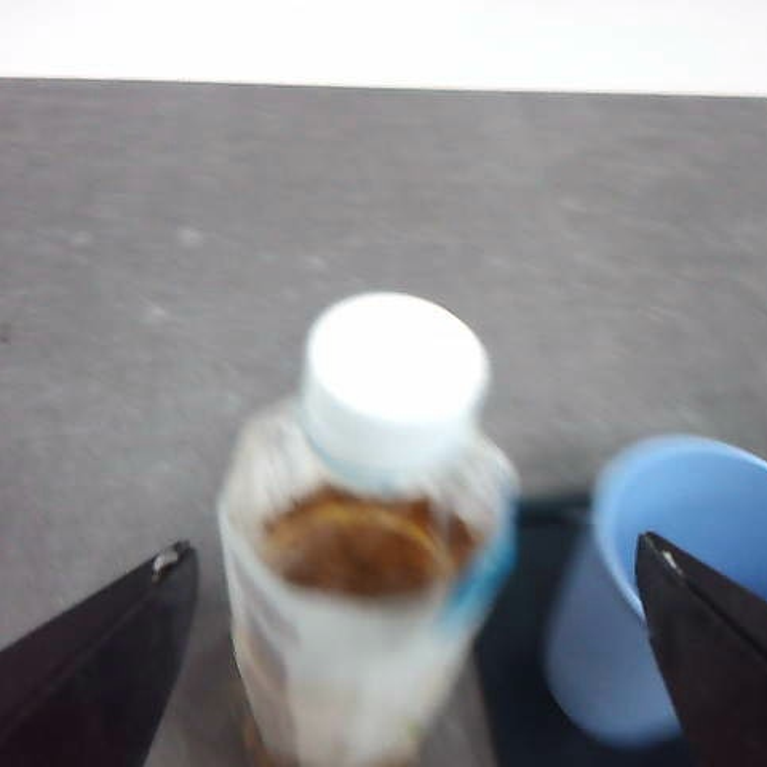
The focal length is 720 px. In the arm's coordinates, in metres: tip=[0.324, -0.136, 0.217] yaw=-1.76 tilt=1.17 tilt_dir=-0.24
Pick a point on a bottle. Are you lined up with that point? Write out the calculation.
Bottle: pixel (377, 529)
Spot straight below the gripper: (413, 617)
Offset right in the picture ≈ -0.008 m
Offset up in the picture ≈ 0.010 m
Picture right, in the arm's axes = (cos(yaw), sin(yaw)) = (cos(-1.76), sin(-1.76)) = (-0.188, -0.982)
Picture up, in the arm's axes = (-sin(yaw), cos(yaw)) = (0.982, -0.188)
Move = offset right × picture right + offset up × picture up = -0.008 × (-0.188, -0.982) + 0.010 × (0.982, -0.188) = (0.011, 0.006) m
Target = tip + move = (0.324, -0.136) + (0.011, 0.006) = (0.335, -0.130) m
Length of the move = √(0.011² + 0.006²) = 0.013 m
Lined up (within 0.02 m)? 0.013 < 0.02, so yes
